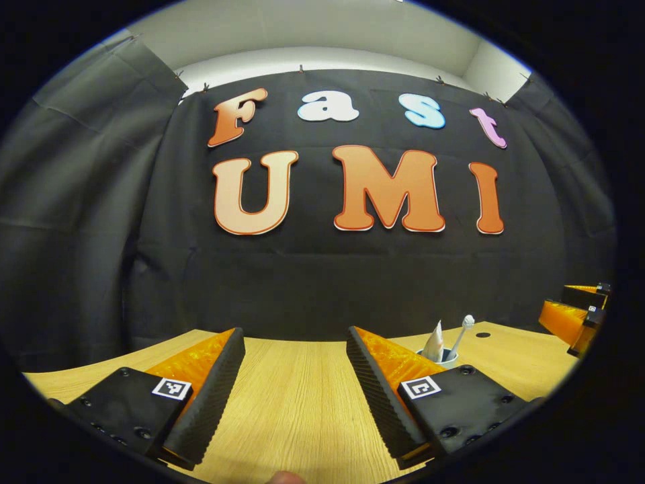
What distance is the spot at pixel x=185, y=204 from the camera at (inches)? Tell me briefly. About 19.5 inches.
Checking: how far is the spot at pixel x=391, y=245 from my camera right now (inches)? Tell me briefly. Approximately 17.9 inches.
Please report the distance between the lens and the spot at pixel x=154, y=226. [inches] Tell me briefly. Maybe 17.9 inches.
What distance is there between the spot at pixel x=310, y=189 and the spot at pixel x=391, y=245 (inches)? Answer in a sentence. That's roughly 9.0 inches.
Work out how far the spot at pixel x=430, y=212 is from the camera's viewpoint. [inches] Answer in a sentence. I'd estimate 17.6 inches.
